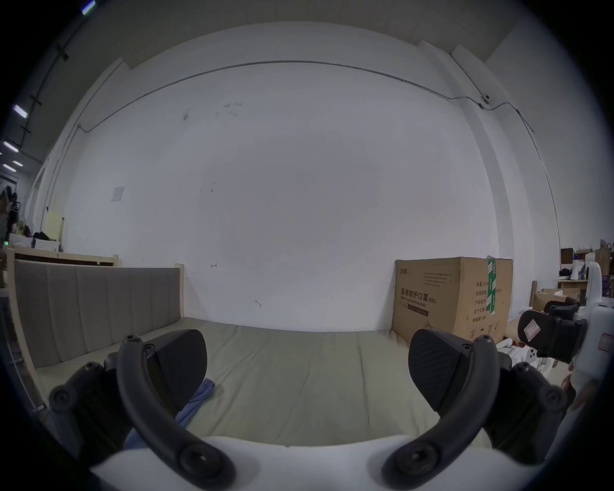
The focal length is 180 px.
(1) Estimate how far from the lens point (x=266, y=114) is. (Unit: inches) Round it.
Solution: 50 in
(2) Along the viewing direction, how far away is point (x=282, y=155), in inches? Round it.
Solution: 49 in
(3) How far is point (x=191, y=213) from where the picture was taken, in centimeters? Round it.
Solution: 117 cm
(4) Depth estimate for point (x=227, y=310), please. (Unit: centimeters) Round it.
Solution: 111 cm
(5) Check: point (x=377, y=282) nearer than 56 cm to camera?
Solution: no
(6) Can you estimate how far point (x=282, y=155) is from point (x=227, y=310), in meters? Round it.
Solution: 1.17 m
